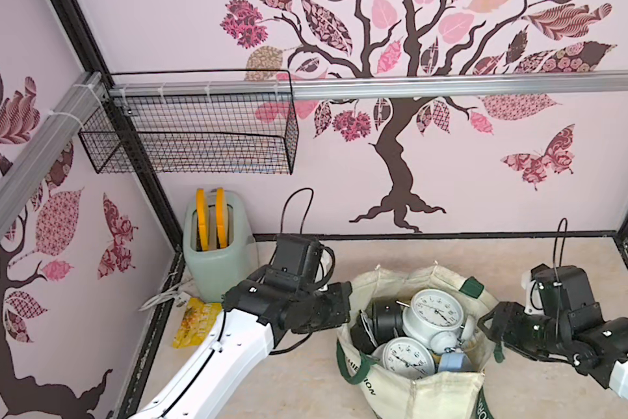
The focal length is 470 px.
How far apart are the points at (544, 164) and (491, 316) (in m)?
0.541
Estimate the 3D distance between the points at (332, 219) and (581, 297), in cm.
75.8
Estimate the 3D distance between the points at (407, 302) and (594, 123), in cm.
61.4
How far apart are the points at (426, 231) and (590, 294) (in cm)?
67.3
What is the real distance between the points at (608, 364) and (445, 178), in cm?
71.9
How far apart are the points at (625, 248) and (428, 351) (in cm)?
74.1
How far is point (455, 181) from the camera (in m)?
1.178
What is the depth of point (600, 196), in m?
1.224
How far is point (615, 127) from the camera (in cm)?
107.7
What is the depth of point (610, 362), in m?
0.553
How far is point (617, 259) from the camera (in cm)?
120.4
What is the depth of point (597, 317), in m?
0.631
